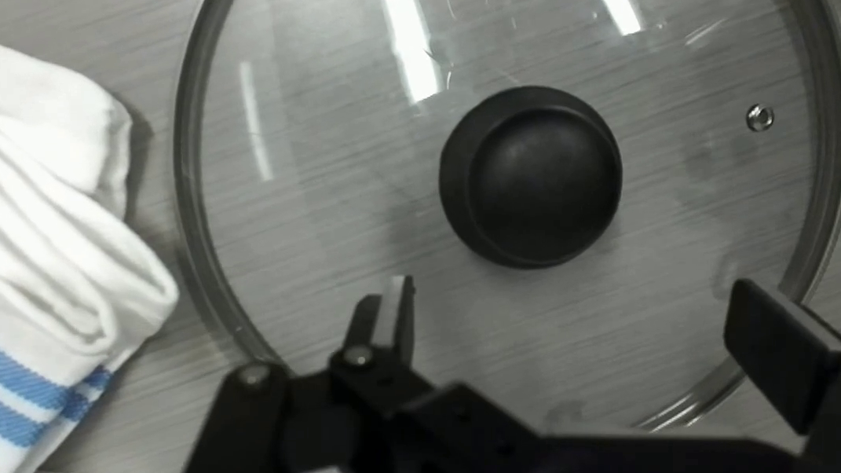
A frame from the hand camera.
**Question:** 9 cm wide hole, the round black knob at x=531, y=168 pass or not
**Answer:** Yes.

